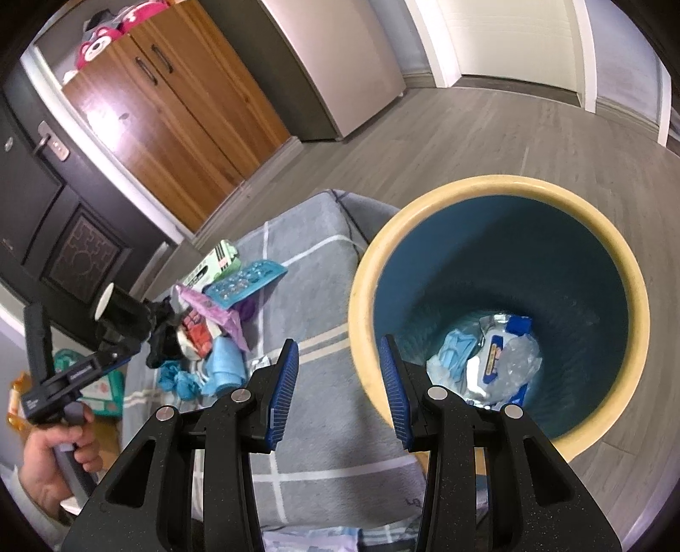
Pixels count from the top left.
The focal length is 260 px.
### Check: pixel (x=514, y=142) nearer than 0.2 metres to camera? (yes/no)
no

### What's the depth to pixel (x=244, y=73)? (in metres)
0.723

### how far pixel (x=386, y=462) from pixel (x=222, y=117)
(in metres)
1.061

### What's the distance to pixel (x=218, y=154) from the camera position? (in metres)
0.814

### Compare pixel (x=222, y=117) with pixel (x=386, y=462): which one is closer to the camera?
pixel (x=386, y=462)

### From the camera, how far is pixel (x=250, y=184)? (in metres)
0.967

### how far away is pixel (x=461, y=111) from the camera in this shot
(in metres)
0.785

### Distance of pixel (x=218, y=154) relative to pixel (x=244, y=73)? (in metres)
0.357

